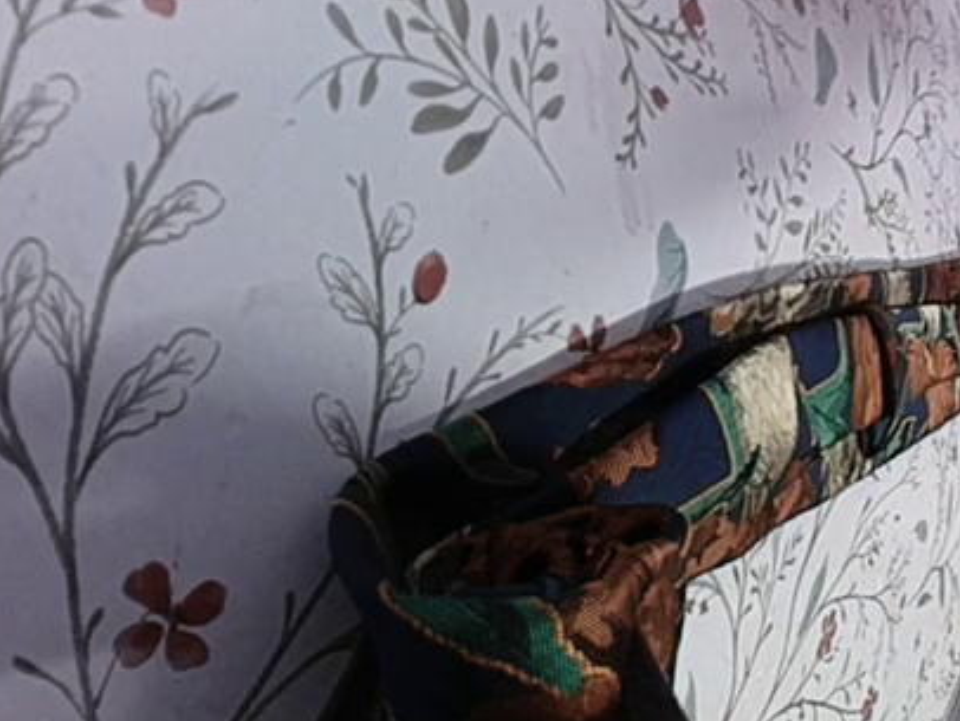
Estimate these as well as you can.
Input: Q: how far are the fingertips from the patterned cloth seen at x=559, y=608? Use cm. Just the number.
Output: 3.4
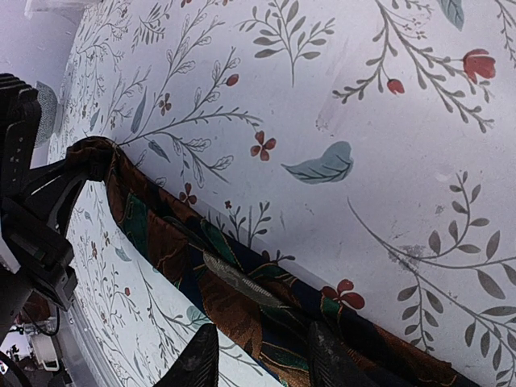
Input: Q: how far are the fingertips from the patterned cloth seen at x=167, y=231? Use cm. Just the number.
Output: 7.0
